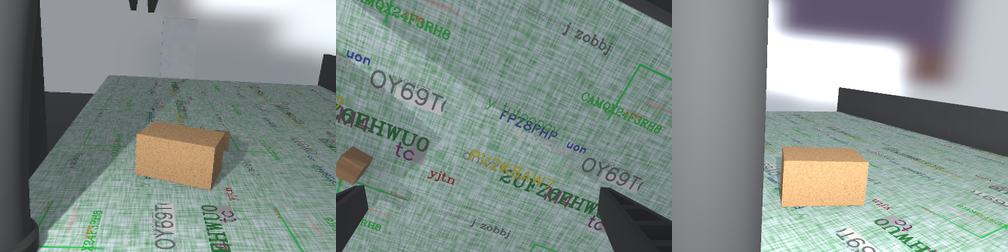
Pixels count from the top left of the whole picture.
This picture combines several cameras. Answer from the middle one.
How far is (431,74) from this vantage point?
0.357 meters

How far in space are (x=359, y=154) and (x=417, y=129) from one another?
3.43 inches

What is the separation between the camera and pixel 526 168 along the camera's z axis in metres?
0.403

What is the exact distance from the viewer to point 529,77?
360 mm

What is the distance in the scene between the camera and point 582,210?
0.429 metres

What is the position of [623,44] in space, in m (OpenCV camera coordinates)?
(0.151, -0.103, 0.349)

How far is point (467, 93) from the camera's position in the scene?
0.366 m

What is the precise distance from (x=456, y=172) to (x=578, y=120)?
189 mm

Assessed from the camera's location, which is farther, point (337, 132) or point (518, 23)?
point (337, 132)

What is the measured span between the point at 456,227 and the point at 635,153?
293 mm

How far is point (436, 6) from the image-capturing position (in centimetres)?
33.0

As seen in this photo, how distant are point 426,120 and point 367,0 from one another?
15.9 cm

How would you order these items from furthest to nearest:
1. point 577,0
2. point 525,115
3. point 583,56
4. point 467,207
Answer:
point 467,207 → point 525,115 → point 583,56 → point 577,0

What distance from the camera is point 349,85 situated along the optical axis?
0.359m

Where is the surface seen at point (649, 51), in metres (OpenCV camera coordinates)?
(0.186, -0.095, 0.352)

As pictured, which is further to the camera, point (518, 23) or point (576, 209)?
point (576, 209)

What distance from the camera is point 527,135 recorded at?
386 mm
